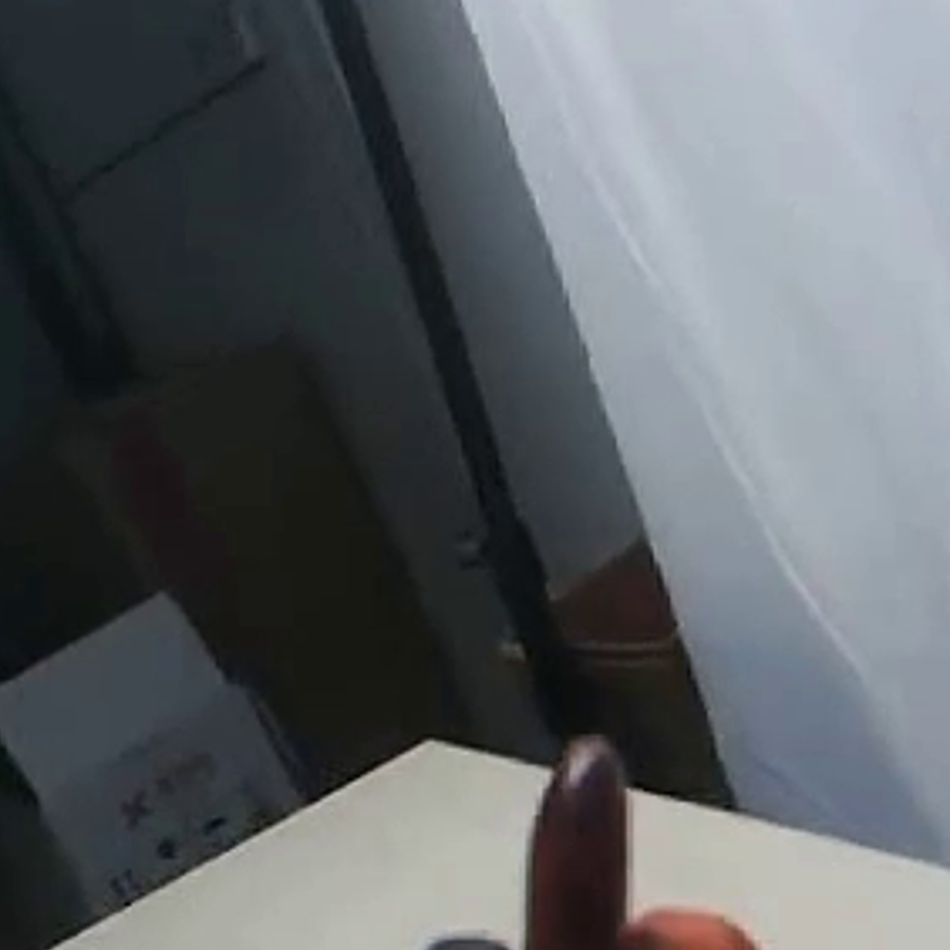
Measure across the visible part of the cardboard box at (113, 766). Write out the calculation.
True size ≈ 20.8 cm
Opposite edges: (42, 806), (243, 694)
Size in the image = √((243 - 42)² + (806 - 694)²) = 230 px
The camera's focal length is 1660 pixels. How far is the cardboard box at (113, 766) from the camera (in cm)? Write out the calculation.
Depth = focal length × true size / size in the image = 1660 × 20.8 / 230 = 150.1 cm
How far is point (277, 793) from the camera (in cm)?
157.6
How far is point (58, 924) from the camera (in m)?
1.568
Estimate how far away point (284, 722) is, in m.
1.677
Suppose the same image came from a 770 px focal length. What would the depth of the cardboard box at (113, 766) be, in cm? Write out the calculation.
Depth = focal length × true size / size in the image = 770 × 20.8 / 230 = 69.6 cm
